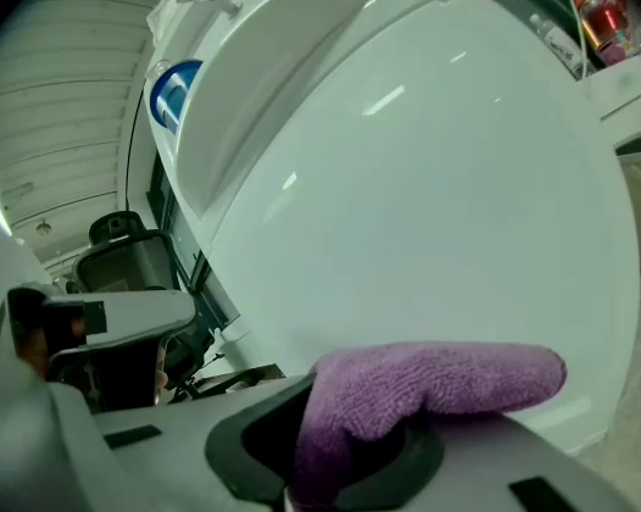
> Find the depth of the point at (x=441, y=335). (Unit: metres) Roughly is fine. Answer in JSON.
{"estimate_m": 0.08}
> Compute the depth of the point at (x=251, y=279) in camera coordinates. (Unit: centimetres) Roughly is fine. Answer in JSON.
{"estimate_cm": 14}
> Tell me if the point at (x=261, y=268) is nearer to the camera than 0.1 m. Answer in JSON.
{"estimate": false}
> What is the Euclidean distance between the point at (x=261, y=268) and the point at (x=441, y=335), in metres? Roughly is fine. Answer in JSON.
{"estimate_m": 0.12}
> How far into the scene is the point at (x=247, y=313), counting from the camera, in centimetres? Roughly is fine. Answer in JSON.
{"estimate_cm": 16}
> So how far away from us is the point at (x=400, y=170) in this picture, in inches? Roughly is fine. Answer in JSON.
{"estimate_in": 3}
